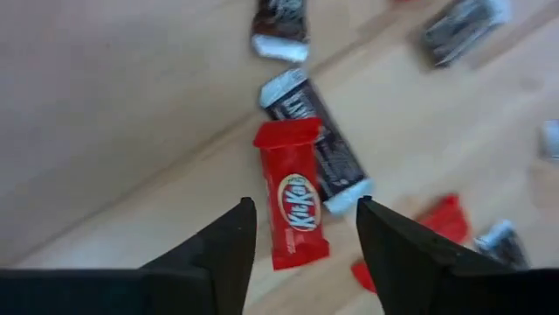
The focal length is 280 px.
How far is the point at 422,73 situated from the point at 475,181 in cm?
8.9

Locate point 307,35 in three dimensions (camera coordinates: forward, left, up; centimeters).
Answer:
(16.4, -1.5, 7.2)

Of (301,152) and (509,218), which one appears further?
(509,218)

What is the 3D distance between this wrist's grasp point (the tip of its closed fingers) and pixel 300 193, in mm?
50

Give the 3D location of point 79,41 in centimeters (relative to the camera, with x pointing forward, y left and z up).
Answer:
(13.9, 10.1, 5.9)

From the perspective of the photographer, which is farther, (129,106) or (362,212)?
(129,106)

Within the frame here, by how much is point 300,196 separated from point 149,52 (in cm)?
11.1

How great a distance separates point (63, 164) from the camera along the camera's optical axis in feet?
0.475

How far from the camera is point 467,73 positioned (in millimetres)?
190

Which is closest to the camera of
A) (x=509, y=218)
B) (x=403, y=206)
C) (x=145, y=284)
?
(x=145, y=284)

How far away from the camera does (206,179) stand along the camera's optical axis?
0.162 meters

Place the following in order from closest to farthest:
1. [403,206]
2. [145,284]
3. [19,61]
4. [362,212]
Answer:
1. [145,284]
2. [362,212]
3. [19,61]
4. [403,206]

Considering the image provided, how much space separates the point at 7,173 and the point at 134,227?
0.213 ft

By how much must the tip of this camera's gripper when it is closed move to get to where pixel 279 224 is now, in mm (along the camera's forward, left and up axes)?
(52, 12, -18)

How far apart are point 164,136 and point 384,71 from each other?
0.451 ft

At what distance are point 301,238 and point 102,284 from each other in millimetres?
138

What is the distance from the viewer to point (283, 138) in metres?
0.152

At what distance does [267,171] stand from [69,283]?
0.123 m

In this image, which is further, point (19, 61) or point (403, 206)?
point (403, 206)

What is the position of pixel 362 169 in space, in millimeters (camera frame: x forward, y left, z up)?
(178, -50, -6)

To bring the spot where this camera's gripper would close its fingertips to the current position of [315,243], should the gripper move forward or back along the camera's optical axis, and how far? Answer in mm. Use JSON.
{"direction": "forward", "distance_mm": 61}

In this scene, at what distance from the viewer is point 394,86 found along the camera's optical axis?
0.179 metres

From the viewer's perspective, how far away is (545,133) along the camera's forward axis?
0.212 metres

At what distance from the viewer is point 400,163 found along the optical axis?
0.614 ft

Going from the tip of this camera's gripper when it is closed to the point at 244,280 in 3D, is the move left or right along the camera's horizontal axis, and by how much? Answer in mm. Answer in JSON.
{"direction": "left", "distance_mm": 22}

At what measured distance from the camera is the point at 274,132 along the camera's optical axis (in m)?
0.153

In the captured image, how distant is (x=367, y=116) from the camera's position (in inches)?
7.01
